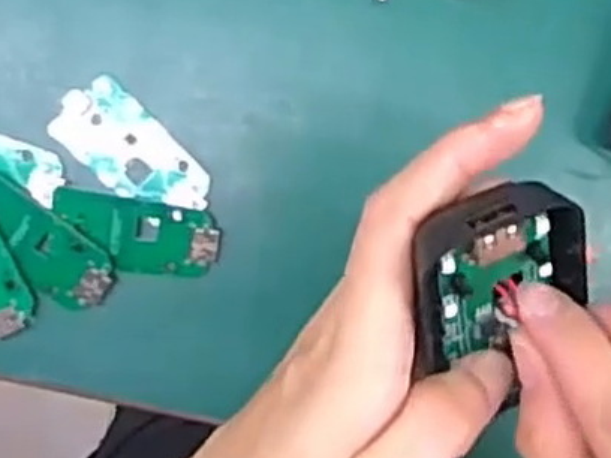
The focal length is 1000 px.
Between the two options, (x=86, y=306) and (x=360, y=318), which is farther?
(x=86, y=306)

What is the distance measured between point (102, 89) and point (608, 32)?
19.9 centimetres

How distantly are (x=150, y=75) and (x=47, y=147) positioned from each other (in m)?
0.049

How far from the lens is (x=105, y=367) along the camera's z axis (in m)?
0.402

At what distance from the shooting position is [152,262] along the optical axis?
397 millimetres

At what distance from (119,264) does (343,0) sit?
0.447 ft

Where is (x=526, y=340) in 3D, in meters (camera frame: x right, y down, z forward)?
(0.054, 0.027, 0.239)

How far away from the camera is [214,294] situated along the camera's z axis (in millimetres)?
404

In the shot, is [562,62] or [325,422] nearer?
[325,422]

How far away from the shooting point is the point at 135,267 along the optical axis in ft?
1.303

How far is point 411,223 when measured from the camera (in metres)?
0.231

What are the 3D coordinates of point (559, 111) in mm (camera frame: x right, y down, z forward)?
(102, -47, 397)

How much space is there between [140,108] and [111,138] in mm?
16

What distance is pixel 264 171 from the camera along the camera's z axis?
40.6cm

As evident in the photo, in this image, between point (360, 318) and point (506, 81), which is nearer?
point (360, 318)

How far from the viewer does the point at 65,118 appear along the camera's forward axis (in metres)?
0.393

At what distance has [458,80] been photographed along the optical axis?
405 millimetres

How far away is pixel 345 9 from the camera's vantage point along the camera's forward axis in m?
0.402

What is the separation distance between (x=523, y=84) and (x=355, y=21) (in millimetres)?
72

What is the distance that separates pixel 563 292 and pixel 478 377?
30 millimetres

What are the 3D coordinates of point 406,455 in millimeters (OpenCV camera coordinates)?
(24, 54, 234)
